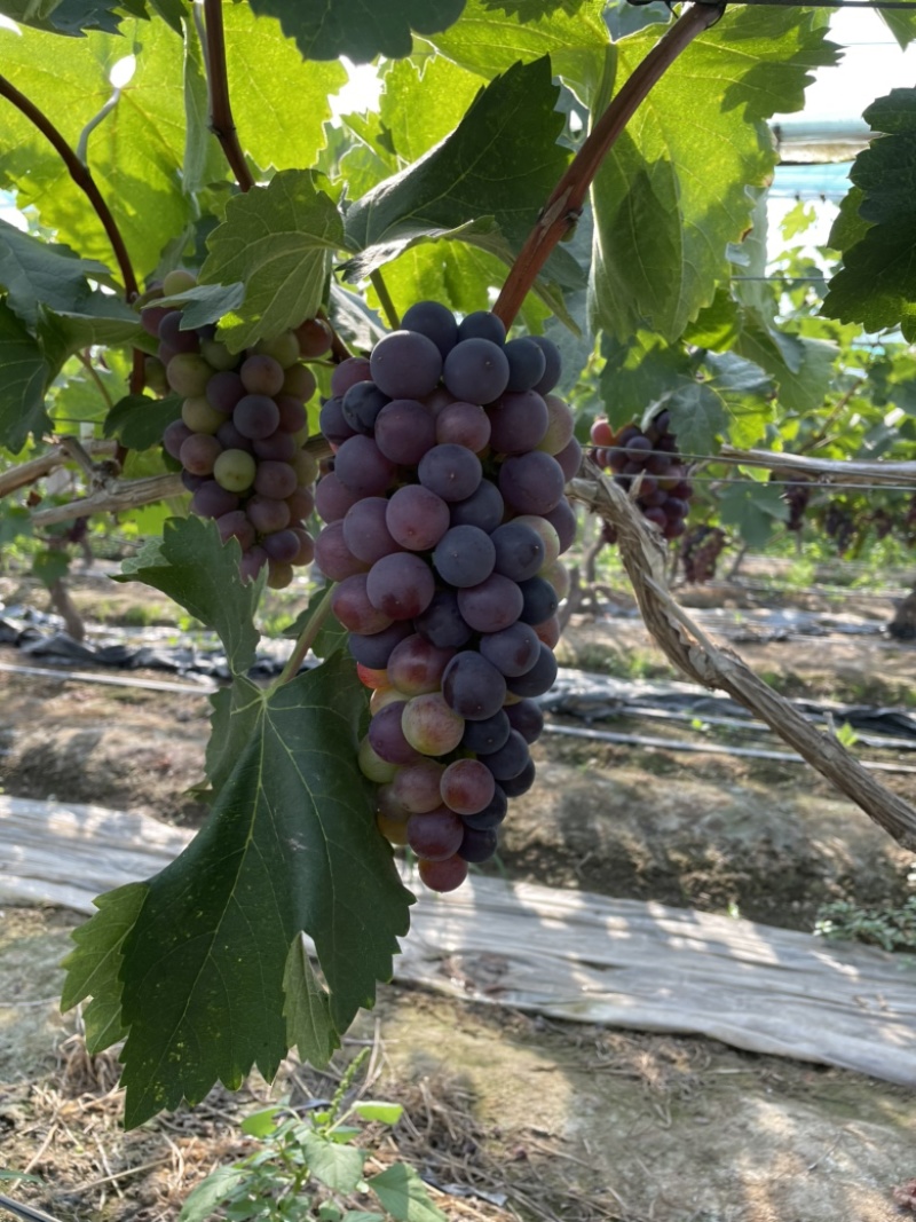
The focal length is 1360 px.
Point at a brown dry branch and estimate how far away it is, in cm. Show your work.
Location: (112, 497)
Endpoints: (32, 518), (181, 481)
Size in pixels = √((181 - 32)² + (518 - 481)²) = 154 px
Physical size ≈ 7.9 cm
Depth = focal length · physical size / size in pixels = 1360 · 7.9 / 154 = 69.8 cm
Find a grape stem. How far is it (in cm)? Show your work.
Location: (307, 639)
Endpoints: (279, 686), (333, 588)
Size in pixels = √((333 - 279)² + (686 - 588)²) = 112 px
Physical size ≈ 4.1 cm
Depth = focal length · physical size / size in pixels = 1360 · 4.1 / 112 = 49.8 cm
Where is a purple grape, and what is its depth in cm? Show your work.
Location: (405, 364)
Endpoints: (369, 359), (441, 370)
Size in pixels = √((441 - 369)² + (370 - 359)²) = 73 px
Physical size ≈ 2.3 cm
Depth = focal length · physical size / size in pixels = 1360 · 2.3 / 73 = 42.8 cm
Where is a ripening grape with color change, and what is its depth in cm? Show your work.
Location: (447, 570)
Endpoints: (442, 307), (447, 889)
Size in pixels = √((447 - 442)² + (889 - 307)²) = 582 px
Physical size ≈ 19.1 cm
Depth = focal length · physical size / size in pixels = 1360 · 19.1 / 582 = 44.6 cm
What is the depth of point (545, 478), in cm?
44.6
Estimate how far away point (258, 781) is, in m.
0.50
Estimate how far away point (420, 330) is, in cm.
44.4
